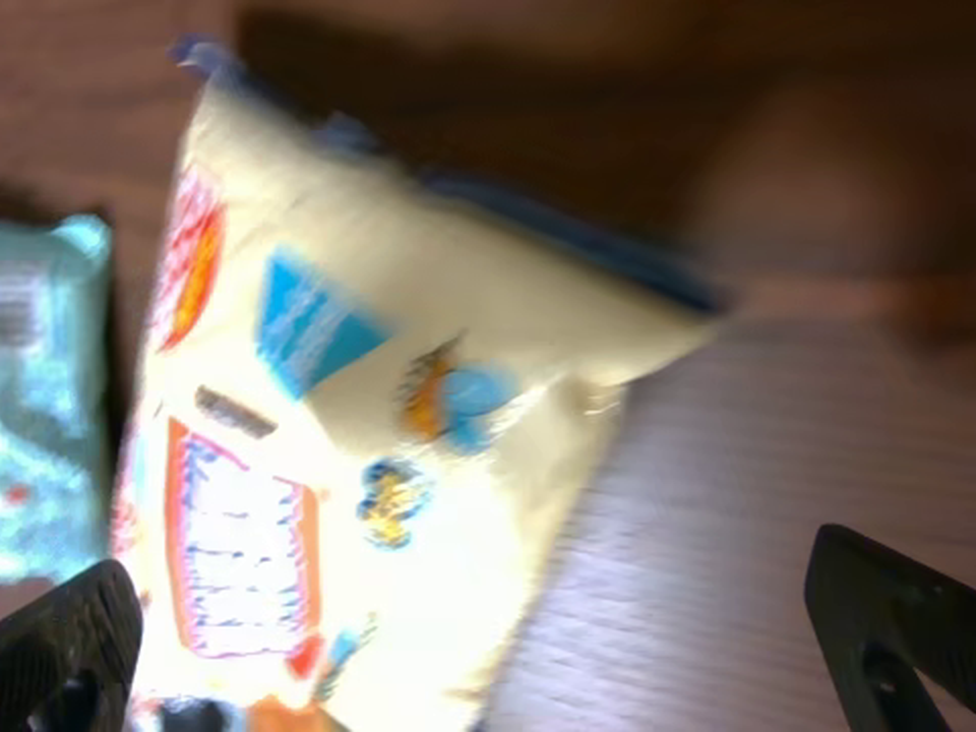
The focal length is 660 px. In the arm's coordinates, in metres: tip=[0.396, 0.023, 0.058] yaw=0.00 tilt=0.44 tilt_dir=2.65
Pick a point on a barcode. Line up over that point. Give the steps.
Barcode: pixel (17, 277)
Where the gripper would land: (502, 534)
Offset right in the picture ≈ -0.156 m
Offset up in the picture ≈ 0.037 m
Picture right, in the arm's axes = (cos(yaw), sin(yaw)) = (cos(0.00), sin(0.00)) = (1.000, 0.000)
Picture up, in the arm's axes = (-sin(yaw), cos(yaw)) = (0.000, 1.000)
Move = offset right × picture right + offset up × picture up = -0.156 × (1.000, 0.000) + 0.037 × (0.000, 1.000) = (-0.156, 0.037) m
New position = tip + move = (0.396, 0.023) + (-0.156, 0.037) = (0.240, 0.060) m
Distance to move = √((-0.156)² + 0.037²) = 0.160 m
Lined up already (within 0.02 m)? 0.160 ≥ 0.02, so no
